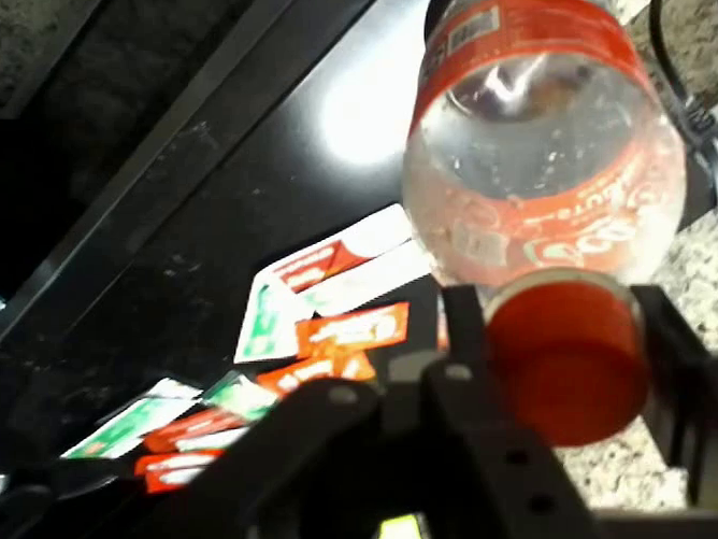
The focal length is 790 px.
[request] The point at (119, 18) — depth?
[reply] 65.5 centimeters
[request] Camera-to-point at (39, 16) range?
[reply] 64.4 centimeters
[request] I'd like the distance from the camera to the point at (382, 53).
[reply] 38.1 centimeters
